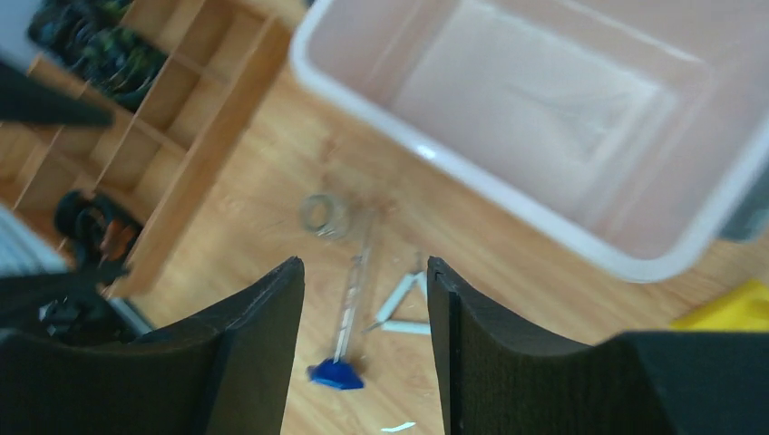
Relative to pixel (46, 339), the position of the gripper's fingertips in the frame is higher.
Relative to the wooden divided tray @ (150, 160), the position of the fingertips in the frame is lower.
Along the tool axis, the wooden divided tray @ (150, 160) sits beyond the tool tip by 27 centimeters.
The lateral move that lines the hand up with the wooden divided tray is 27 centimeters left.
